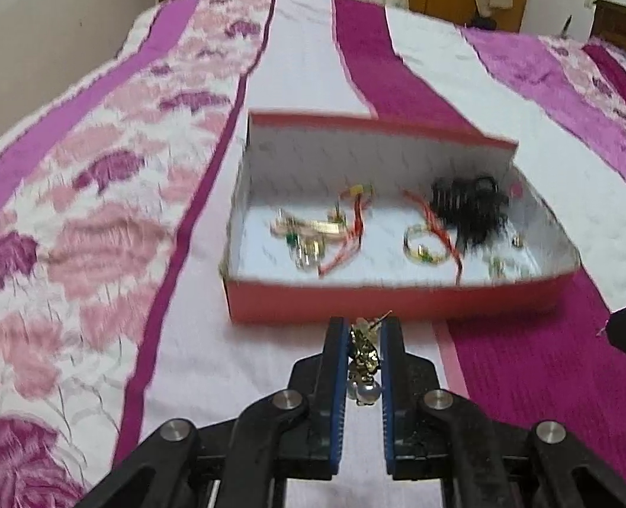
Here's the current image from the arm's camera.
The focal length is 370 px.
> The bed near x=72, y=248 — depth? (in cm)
I'd say 28.4 cm.
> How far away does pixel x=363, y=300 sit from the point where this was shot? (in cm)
It's 22.6 cm away.
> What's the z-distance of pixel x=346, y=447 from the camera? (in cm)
Around 18.6 cm.
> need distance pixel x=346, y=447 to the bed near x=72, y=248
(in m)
Straight line: 0.284 m.
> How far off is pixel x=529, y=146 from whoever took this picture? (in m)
0.498 m or so.
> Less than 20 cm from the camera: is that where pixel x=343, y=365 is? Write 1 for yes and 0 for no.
1
